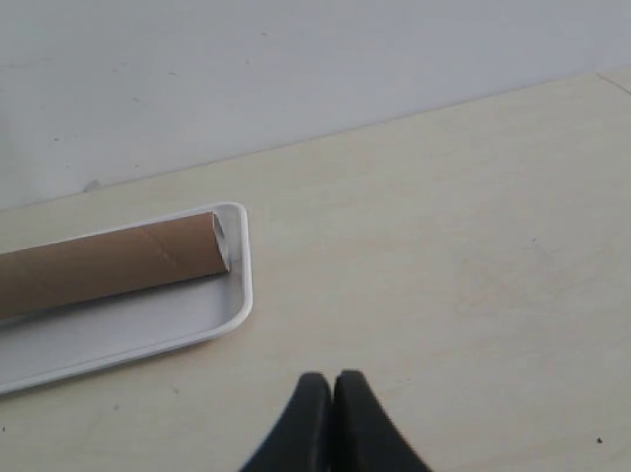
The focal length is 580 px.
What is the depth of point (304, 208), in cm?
56.9
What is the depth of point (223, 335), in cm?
43.0
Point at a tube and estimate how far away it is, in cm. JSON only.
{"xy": [90, 266], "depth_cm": 44.7}
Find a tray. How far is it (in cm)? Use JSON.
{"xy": [233, 309], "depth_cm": 44.3}
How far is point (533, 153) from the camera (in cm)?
57.2
